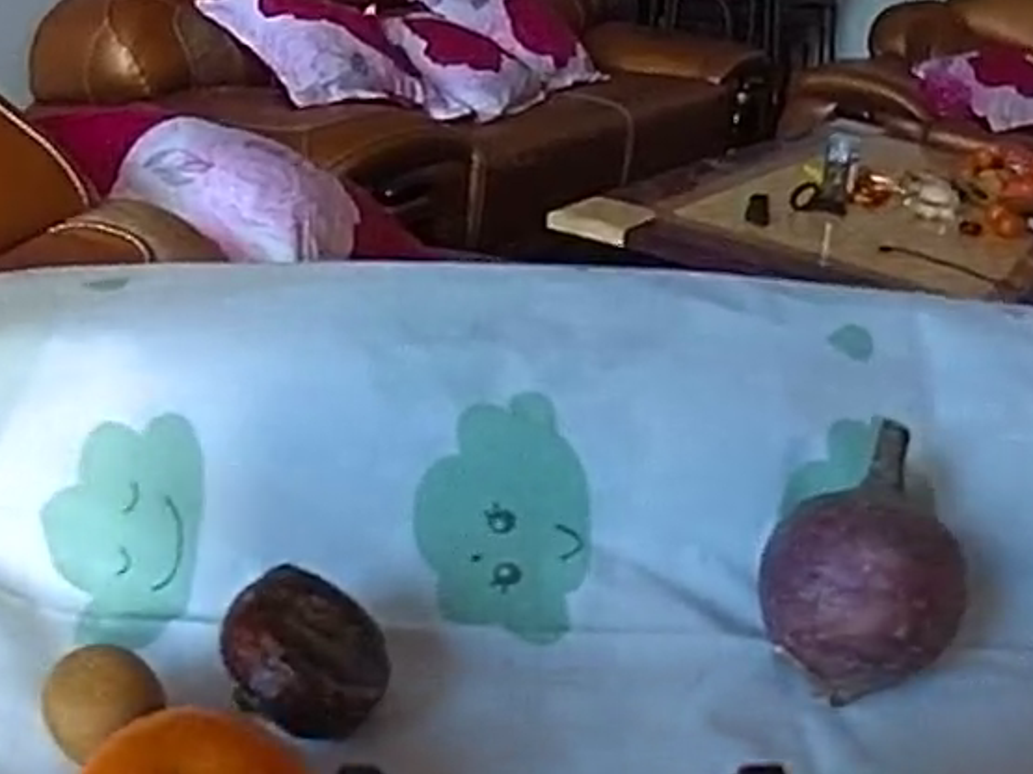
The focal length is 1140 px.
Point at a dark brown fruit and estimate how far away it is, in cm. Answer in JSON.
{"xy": [304, 655], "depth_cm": 22.7}
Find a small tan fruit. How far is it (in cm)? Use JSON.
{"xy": [97, 689], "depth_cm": 21.8}
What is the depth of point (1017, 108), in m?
3.16
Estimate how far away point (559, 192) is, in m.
2.54
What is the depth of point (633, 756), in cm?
24.3
